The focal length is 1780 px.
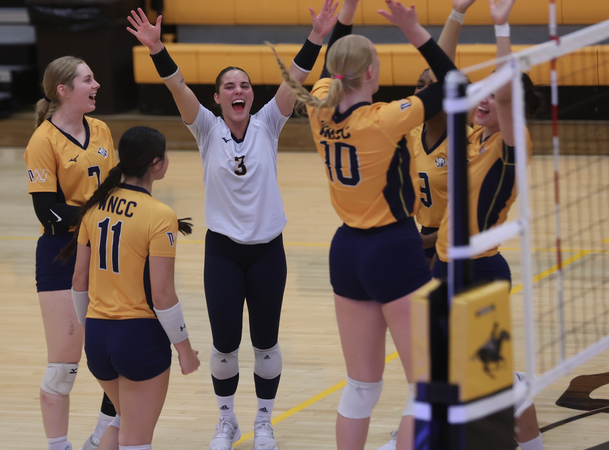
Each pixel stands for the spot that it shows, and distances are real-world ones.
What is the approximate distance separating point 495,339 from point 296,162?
1619 centimetres

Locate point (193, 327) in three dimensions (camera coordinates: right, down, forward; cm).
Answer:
(-73, 68, 1182)

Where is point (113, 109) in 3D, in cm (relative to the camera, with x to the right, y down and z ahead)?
(-243, -148, 2267)

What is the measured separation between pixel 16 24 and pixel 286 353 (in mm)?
15453

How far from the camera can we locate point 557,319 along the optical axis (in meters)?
11.4

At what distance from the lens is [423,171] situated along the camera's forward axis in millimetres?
7822

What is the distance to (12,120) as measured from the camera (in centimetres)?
2315

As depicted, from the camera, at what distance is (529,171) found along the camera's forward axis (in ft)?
55.1

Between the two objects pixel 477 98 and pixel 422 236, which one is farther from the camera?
pixel 422 236

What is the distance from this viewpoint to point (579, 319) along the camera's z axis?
1112cm

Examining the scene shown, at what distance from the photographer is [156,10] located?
923 inches

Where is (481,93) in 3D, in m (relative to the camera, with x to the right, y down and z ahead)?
(0.47, -0.35, 4.70)

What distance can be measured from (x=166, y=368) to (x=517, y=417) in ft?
4.51

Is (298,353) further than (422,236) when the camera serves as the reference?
Yes

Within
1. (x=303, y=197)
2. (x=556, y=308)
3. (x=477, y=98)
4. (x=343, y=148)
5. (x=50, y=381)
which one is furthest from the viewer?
(x=303, y=197)

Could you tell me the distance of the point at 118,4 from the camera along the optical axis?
22.2 m

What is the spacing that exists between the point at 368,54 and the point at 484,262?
1.34 metres

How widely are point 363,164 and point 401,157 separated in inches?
5.7

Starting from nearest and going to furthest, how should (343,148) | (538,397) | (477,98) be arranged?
1. (477,98)
2. (343,148)
3. (538,397)

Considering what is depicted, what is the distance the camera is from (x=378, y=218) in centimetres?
634

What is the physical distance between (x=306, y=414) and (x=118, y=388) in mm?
2544

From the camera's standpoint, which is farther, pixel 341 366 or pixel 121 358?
pixel 341 366

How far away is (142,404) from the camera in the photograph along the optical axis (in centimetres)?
662
